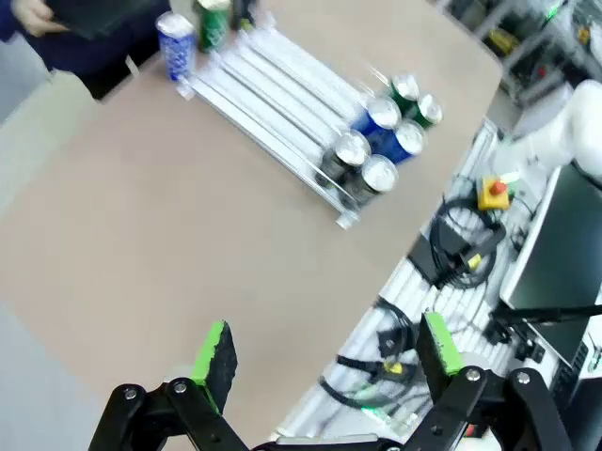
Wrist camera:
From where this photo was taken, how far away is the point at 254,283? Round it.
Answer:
52 cm
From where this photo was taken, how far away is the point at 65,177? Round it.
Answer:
47 cm
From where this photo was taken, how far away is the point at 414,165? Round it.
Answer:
62 cm
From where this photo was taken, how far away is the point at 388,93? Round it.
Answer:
50 cm
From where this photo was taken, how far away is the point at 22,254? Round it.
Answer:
44 cm
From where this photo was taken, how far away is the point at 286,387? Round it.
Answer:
50 cm
